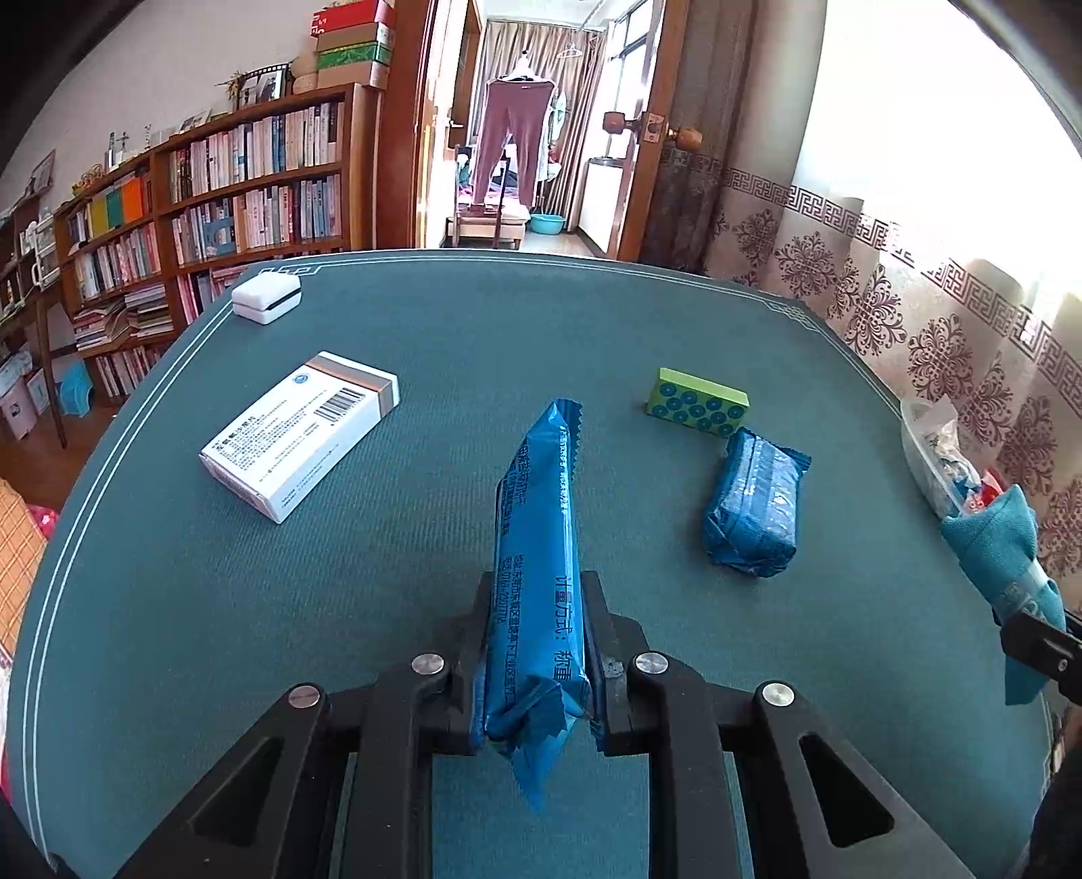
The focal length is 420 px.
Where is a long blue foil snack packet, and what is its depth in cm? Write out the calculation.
Position in the image: (542, 541)
Opposite edges: (491, 598), (584, 608)
Size in pixels = √((584 − 491)² + (608 − 598)²) = 94 px
Real size ≈ 2.2 cm
Distance = focal length × real size / size in pixels = 420 × 2.2 / 94 = 9.8 cm
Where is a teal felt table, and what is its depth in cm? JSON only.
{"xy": [203, 610], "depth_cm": 12.9}
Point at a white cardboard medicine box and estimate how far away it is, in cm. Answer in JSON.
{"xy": [299, 432], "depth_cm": 17.9}
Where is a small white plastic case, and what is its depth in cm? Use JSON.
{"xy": [265, 295], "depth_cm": 27.1}
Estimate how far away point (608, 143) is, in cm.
309.5
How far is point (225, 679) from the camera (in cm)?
11.4
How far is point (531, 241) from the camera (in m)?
3.36
